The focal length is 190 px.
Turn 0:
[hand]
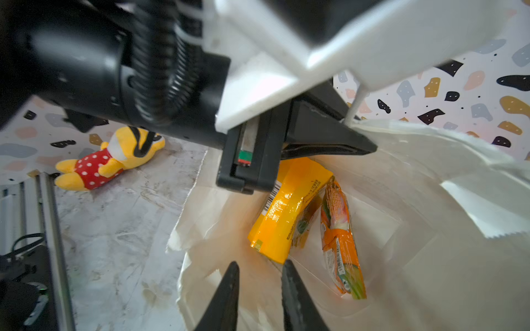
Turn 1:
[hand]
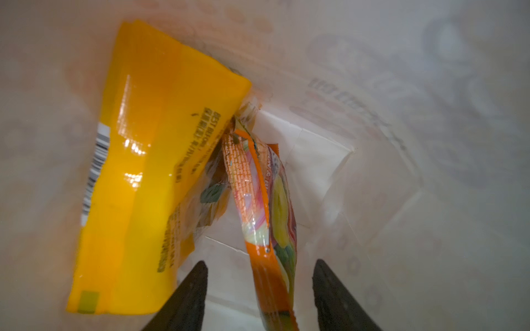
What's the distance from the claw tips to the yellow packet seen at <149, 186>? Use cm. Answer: Roughly 6.7 centimetres
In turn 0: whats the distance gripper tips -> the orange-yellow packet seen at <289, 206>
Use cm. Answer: Roughly 13.8 centimetres
